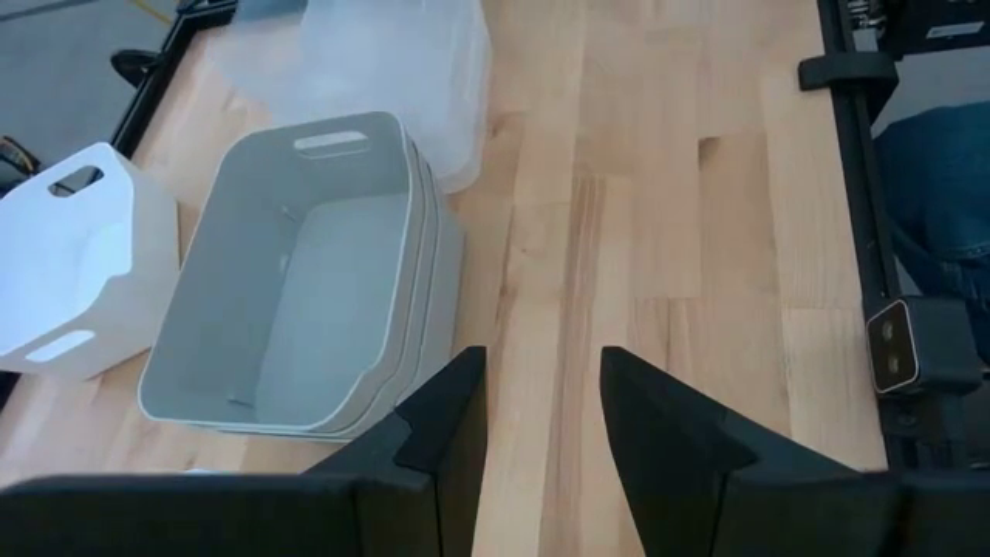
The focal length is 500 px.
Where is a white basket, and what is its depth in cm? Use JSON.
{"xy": [90, 240], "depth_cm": 53.9}
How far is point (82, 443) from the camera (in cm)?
43.7
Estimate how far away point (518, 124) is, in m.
0.44
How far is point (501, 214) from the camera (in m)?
0.41
